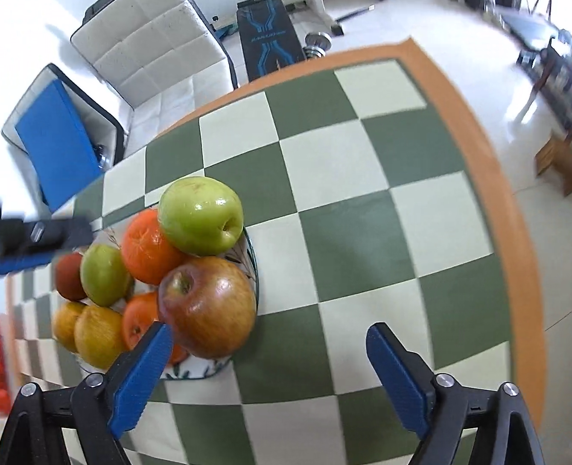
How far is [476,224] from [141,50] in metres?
0.955

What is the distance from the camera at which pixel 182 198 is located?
0.155 metres

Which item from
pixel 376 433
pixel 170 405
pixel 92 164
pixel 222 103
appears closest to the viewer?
pixel 376 433

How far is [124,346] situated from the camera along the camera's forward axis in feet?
0.589

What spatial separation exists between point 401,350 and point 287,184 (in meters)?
0.169

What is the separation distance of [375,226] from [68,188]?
977 mm

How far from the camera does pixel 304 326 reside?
0.192 m

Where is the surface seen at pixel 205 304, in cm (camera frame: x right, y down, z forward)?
(-4.3, 3.9, 13.4)

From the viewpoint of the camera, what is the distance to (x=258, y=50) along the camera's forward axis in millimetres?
1083

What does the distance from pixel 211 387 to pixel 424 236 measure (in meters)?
0.218

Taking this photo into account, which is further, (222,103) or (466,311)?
(222,103)

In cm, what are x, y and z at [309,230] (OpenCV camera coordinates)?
(1.9, -0.1, 21.0)

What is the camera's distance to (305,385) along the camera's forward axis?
179 millimetres

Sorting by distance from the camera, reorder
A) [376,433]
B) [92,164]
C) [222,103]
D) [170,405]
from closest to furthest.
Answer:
1. [376,433]
2. [170,405]
3. [222,103]
4. [92,164]

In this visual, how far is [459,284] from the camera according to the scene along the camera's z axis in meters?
0.171

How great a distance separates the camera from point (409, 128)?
0.693ft

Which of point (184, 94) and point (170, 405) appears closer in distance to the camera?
point (170, 405)

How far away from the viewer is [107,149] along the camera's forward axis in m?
0.780

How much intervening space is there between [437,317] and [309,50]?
132.0 centimetres

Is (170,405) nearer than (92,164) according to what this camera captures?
Yes

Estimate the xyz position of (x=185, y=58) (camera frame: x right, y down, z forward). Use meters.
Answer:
(-0.315, -0.585, 0.687)

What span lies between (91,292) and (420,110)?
356 mm

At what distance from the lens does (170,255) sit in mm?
184
